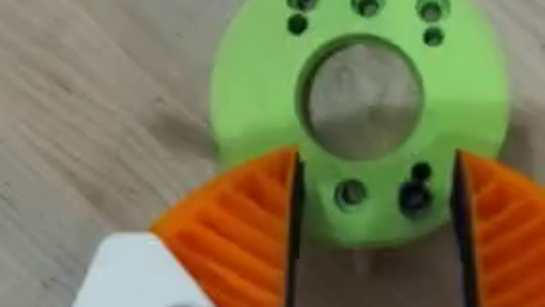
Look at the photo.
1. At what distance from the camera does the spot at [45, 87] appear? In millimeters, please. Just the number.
243
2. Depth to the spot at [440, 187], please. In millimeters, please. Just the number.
208
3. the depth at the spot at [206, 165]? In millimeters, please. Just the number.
233
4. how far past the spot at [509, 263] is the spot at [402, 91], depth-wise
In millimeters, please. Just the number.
66
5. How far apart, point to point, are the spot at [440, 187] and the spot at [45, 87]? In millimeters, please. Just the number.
133
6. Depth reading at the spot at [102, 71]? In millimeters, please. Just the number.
240
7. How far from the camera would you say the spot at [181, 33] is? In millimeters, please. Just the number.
237
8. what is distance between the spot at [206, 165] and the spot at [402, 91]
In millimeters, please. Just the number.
68
